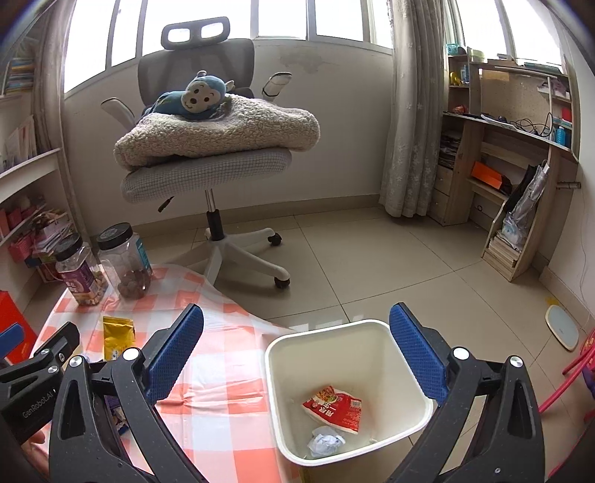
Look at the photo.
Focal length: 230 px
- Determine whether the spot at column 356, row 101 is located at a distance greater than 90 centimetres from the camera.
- yes
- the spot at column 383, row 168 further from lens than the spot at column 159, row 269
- yes
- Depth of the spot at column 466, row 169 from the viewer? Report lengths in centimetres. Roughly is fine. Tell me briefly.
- I'd estimate 109 centimetres.
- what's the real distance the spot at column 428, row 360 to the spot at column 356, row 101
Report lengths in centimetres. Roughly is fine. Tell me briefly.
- Roughly 142 centimetres in a straight line.
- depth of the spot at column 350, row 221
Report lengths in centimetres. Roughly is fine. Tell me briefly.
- Around 132 centimetres.
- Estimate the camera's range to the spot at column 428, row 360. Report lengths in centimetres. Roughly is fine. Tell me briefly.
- The spot at column 428, row 360 sits about 7 centimetres away.
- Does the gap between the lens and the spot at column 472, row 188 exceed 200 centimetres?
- no
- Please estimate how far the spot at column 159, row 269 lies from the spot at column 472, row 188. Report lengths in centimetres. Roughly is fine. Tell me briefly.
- About 169 centimetres, straight-line.
